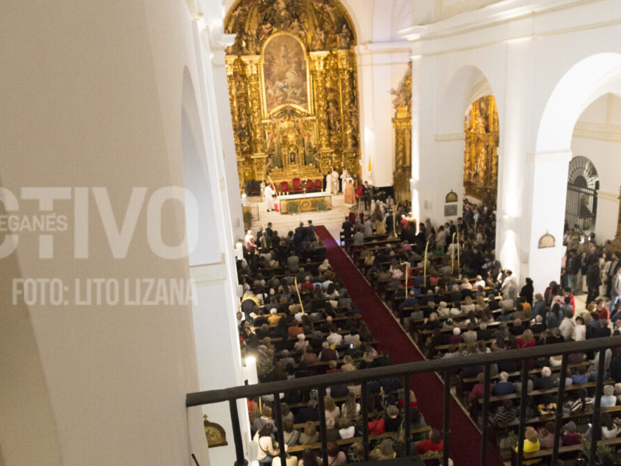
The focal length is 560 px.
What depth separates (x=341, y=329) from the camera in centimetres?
1156

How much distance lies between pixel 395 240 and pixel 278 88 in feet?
36.8

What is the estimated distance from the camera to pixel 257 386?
227 cm

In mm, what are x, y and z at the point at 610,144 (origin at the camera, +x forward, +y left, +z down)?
(15819, -8521, -2508)

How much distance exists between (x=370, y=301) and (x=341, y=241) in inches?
201

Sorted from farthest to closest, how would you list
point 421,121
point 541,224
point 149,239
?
point 421,121 → point 541,224 → point 149,239

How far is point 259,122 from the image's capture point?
2535 centimetres

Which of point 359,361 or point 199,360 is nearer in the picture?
point 199,360

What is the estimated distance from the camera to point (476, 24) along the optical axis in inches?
533

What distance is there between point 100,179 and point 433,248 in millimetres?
14945

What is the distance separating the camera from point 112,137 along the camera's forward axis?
1509 mm

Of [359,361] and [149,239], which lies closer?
[149,239]

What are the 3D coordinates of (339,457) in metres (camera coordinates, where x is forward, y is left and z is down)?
(6.37, -0.34, 2.59)

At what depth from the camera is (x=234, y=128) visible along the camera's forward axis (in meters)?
25.2

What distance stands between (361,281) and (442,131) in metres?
5.27

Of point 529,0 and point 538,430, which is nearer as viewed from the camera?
point 538,430

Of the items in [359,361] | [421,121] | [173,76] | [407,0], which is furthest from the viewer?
[407,0]

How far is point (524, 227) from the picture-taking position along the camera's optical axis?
12.7m

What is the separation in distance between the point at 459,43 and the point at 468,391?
961 centimetres

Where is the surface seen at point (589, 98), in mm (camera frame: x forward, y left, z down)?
(14355, -7156, -3461)

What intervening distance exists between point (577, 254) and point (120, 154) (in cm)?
1404

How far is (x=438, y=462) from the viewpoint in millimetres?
6719

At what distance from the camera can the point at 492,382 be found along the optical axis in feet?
29.8
